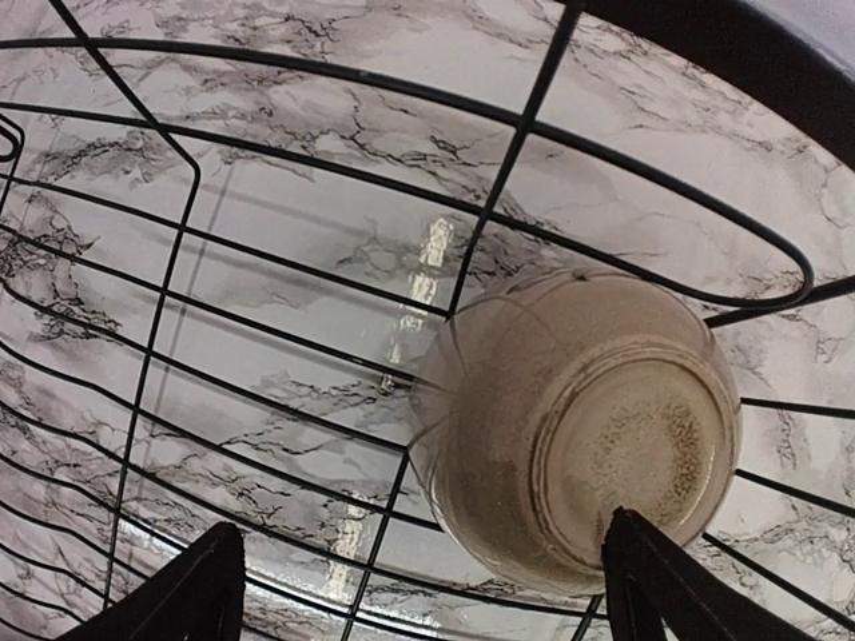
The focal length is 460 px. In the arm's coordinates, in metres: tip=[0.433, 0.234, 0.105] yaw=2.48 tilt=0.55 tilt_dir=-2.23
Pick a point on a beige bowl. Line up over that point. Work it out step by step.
Beige bowl: at (577, 399)
Spot straight below the gripper: (421, 501)
Gap right in the picture: about 0.036 m
Gap up in the picture: about 0.033 m
Picture right, in the arm's axes = (cos(yaw), sin(yaw)) = (cos(2.48), sin(2.48)) = (-0.789, 0.614)
Picture up, in the arm's axes = (-sin(yaw), cos(yaw)) = (-0.614, -0.789)
Move = gap right * picture right + gap up * picture up = 0.036 * (-0.789, 0.614) + 0.033 * (-0.614, -0.789) = (-0.049, -0.004) m
Goal = tip + move = (0.433, 0.234) + (-0.049, -0.004) = (0.384, 0.230) m
Length of the move = sqrt((-0.049)^2 + (-0.004)^2) = 0.049 m
Lined up before the move (within 0.02 m)? 0.049 >= 0.02, so no
